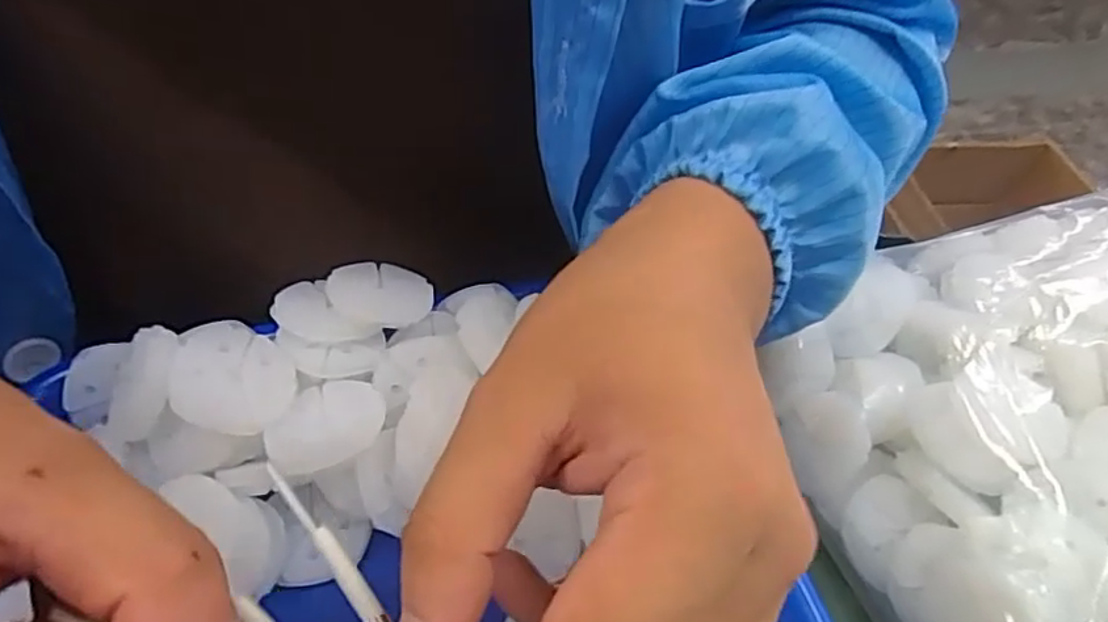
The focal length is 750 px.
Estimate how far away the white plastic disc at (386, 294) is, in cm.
27.7
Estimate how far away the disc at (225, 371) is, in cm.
24.9
